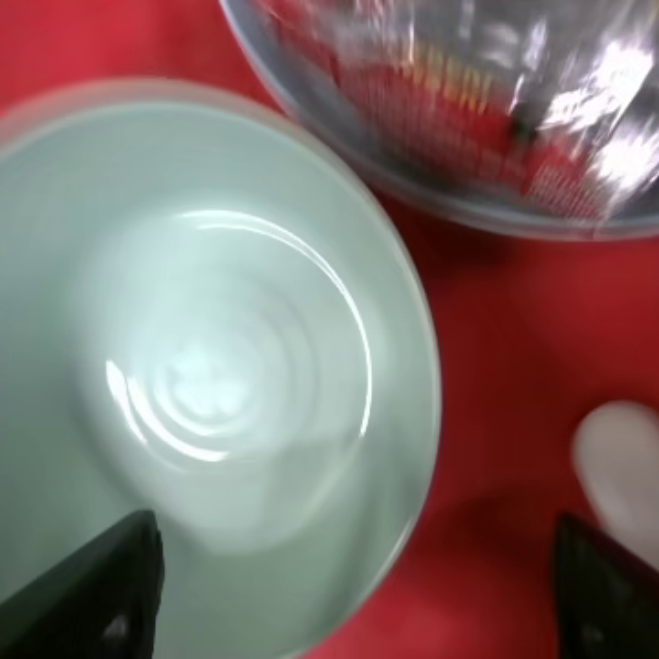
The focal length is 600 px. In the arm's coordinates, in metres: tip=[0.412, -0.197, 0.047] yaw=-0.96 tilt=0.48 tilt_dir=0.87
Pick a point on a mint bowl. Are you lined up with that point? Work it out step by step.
Mint bowl: at (158, 367)
Where the gripper would land: (378, 484)
Gap right in the picture ≈ -0.063 m
Gap up in the picture ≈ 0.025 m
Picture right, in the arm's axes = (cos(yaw), sin(yaw)) = (cos(-0.96), sin(-0.96)) = (0.574, -0.819)
Picture up, in the arm's axes = (-sin(yaw), cos(yaw)) = (0.819, 0.574)
Move = gap right * picture right + gap up * picture up = -0.063 * (0.574, -0.819) + 0.025 * (0.819, 0.574) = (-0.016, 0.066) m
New position = tip + move = (0.412, -0.197) + (-0.016, 0.066) = (0.396, -0.131) m
Length of the move = sqrt((-0.016)^2 + 0.066^2) = 0.068 m
Lined up (within 0.02 m)? 0.068 >= 0.02, so no
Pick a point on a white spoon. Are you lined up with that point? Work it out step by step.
White spoon: at (652, 495)
Where the gripper would land: (378, 484)
Gap right in the picture ≈ 0.065 m
Gap up in the picture ≈ -0.005 m
Picture right, in the arm's axes = (cos(yaw), sin(yaw)) = (cos(-0.96), sin(-0.96)) = (0.574, -0.819)
Picture up, in the arm's axes = (-sin(yaw), cos(yaw)) = (0.819, 0.574)
Move = gap right * picture right + gap up * picture up = 0.065 * (0.574, -0.819) + (-0.005) * (0.819, 0.574) = (0.033, -0.056) m
New position = tip + move = (0.412, -0.197) + (0.033, -0.056) = (0.445, -0.253) m
Length of the move = sqrt(0.033^2 + (-0.056)^2) = 0.065 m
Lined up (within 0.02 m)? 0.065 >= 0.02, so no
